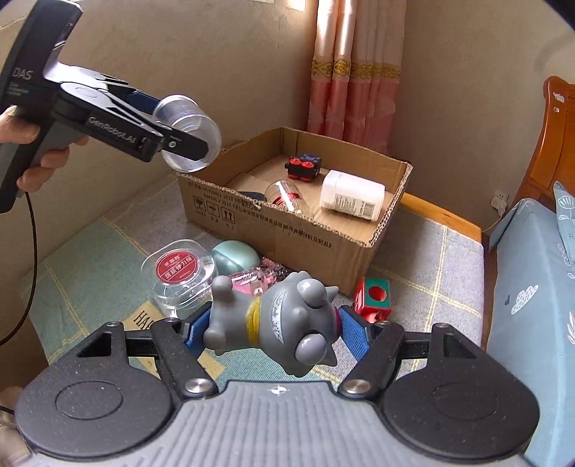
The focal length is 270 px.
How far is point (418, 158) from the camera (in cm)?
121.2
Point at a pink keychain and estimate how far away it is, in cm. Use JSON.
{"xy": [259, 276], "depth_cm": 26.9}
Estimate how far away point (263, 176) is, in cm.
44.4
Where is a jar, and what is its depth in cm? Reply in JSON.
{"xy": [201, 123], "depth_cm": 19.7}
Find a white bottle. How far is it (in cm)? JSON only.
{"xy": [352, 194], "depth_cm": 33.6}
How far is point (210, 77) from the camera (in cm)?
45.2
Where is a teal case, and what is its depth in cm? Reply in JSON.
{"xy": [234, 251], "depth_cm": 30.3}
